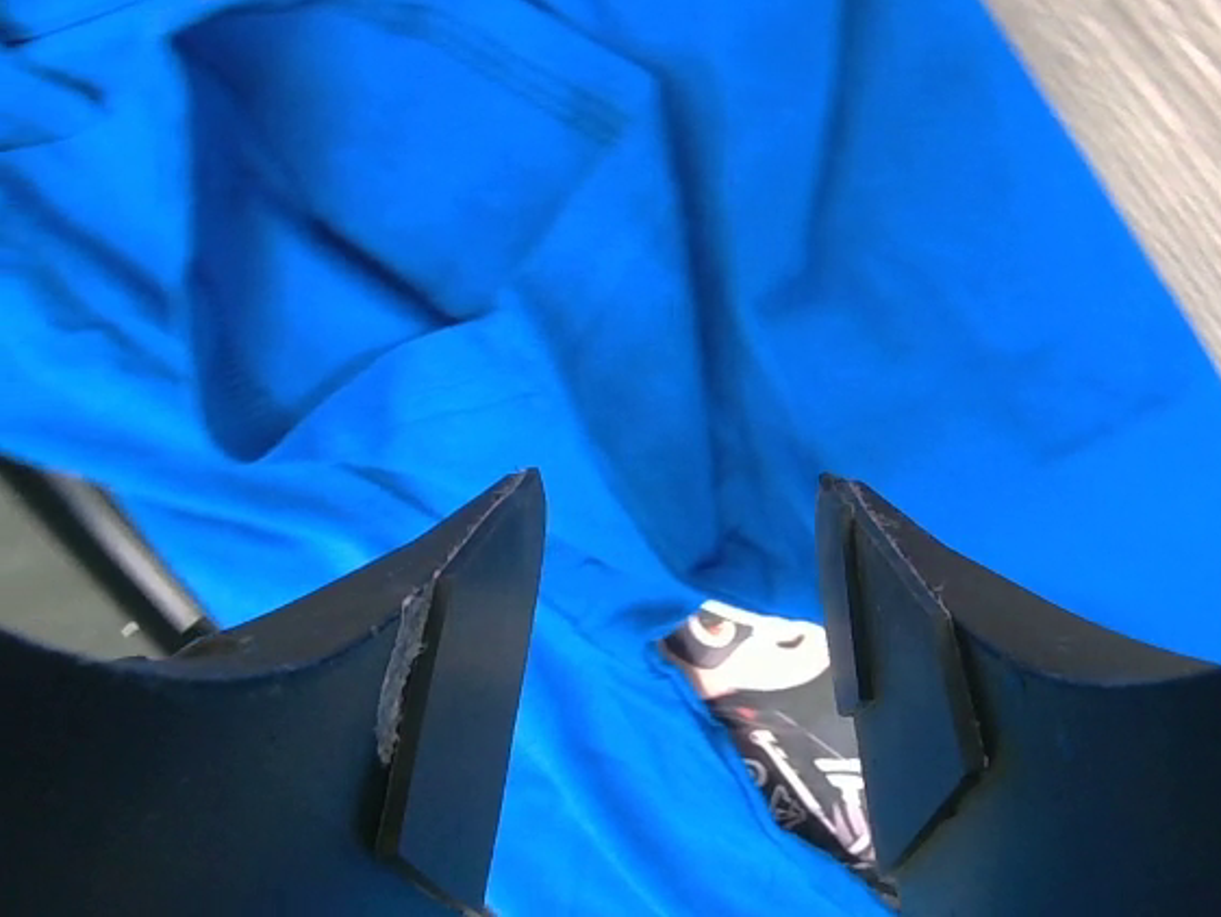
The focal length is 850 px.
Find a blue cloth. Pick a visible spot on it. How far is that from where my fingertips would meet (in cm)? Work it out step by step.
Where the fingertips would meet: at (680, 497), depth ≈ 14.9 cm
Blue cloth: at (661, 190), depth ≈ 18.0 cm
Forward = object depth - fingertip depth = 18.0 - 14.9 = 3.1 cm
Right of the fingertips ≈ -0.5 cm
Down from the fingertips ≈ -6.1 cm
Distance = sqrt(forward^2 + right^2 + down^2) = sqrt(3.1^2 + (-0.5)^2 + (-6.1)^2) = 6.9 cm
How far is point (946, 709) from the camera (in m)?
0.079
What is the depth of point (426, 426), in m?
0.205
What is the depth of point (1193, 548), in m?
0.191
